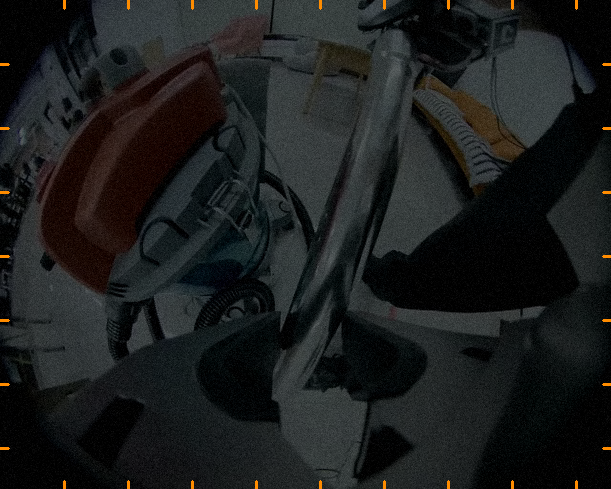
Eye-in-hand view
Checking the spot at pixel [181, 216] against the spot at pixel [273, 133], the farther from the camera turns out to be the spot at pixel [273, 133].
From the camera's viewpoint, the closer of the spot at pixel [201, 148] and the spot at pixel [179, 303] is the spot at pixel [201, 148].
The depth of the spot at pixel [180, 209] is 3.4 inches.
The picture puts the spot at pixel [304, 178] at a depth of 21.9 inches.
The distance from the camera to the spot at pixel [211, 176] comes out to 4.0 inches.
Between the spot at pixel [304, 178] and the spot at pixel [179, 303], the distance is 24.6 inches.
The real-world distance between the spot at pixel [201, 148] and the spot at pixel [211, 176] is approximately 1.3 inches.
